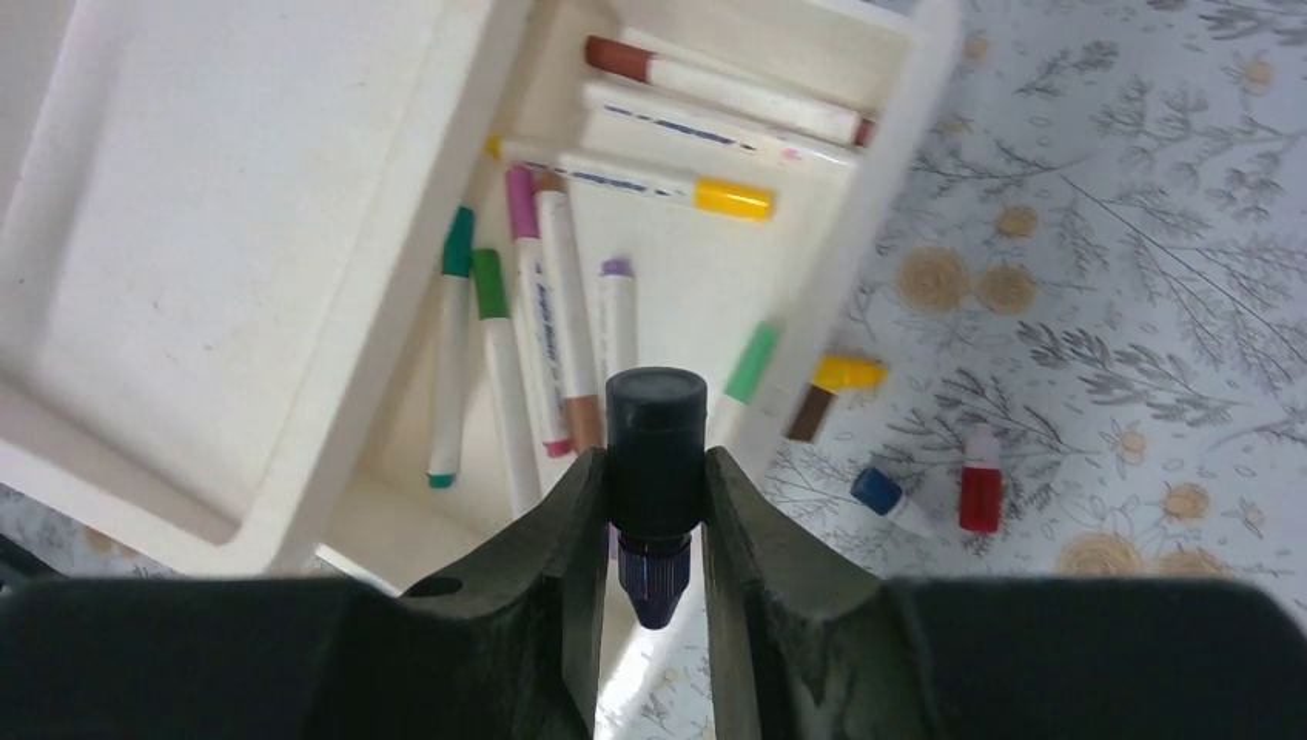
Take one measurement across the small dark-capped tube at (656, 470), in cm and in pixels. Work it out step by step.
True size ≈ 5.9 cm
Edge pixels: (656, 367), (656, 628)
Size in the image = 628 - 367 = 261 px
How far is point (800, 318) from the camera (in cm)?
20.2
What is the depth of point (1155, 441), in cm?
35.1
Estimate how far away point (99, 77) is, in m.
0.247
